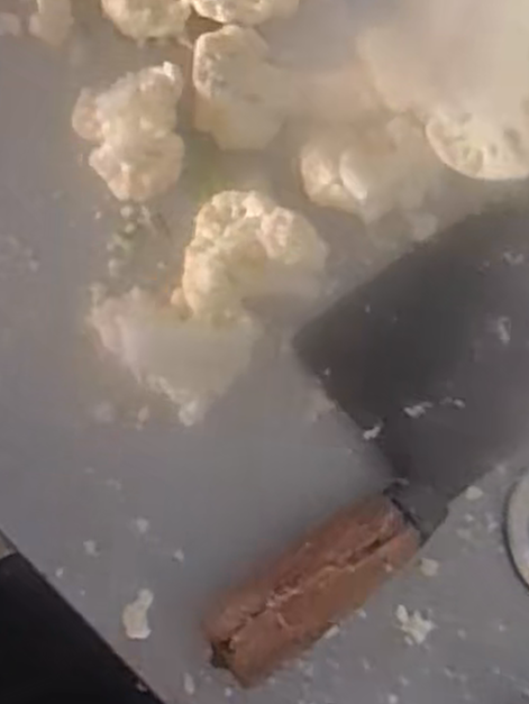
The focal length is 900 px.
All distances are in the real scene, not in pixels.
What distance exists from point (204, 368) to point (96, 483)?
0.062 metres

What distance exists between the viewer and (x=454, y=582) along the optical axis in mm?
354

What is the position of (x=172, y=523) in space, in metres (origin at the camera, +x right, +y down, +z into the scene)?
(-0.036, 0.066, 0.346)

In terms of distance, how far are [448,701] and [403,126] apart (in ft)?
0.728

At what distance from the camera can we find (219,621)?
318mm

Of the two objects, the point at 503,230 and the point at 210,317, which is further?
the point at 503,230

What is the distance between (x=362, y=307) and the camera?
1.210 feet

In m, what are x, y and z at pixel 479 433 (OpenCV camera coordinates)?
(0.080, 0.031, 0.359)

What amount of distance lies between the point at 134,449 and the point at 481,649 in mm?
150

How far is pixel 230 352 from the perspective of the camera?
34.4cm

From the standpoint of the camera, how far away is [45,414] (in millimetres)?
345

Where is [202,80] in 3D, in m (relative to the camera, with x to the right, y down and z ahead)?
(-0.025, -0.109, 0.358)

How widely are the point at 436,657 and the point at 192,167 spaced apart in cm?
21.3

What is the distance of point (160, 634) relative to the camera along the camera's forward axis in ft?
1.114

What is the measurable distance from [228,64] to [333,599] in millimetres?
212

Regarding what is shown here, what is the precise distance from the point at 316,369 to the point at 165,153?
10.5 cm

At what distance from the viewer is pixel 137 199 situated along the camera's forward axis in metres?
0.361

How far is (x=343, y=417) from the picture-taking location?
0.357m

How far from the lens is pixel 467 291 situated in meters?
0.372
